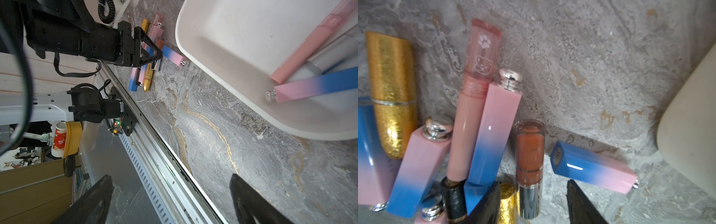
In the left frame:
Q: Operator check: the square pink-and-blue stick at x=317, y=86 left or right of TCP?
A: right
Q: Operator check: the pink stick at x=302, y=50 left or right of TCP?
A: right
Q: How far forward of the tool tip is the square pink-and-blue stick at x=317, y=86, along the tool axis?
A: 7.4 centimetres
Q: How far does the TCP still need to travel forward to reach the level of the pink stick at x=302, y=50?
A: 10.0 centimetres
